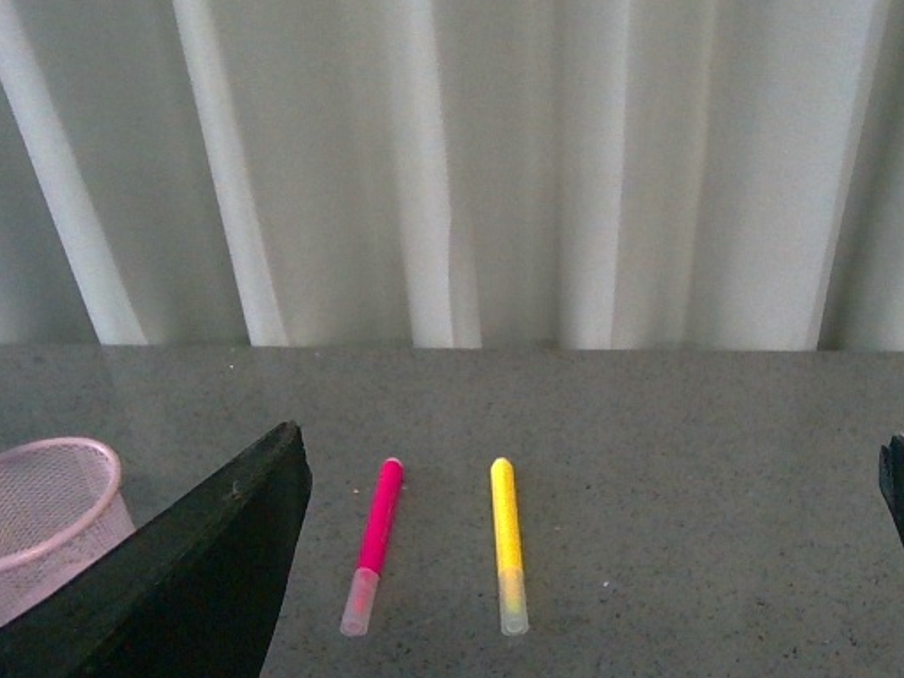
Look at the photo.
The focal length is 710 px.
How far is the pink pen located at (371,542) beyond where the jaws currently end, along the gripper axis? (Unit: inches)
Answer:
8.8
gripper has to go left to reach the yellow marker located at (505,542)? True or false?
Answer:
True.
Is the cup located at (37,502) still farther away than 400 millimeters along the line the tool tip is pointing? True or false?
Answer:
False.
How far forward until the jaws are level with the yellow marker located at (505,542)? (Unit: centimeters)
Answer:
22.1
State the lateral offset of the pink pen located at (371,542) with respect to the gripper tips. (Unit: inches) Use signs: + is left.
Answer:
+4.2
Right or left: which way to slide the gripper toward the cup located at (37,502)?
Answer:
left
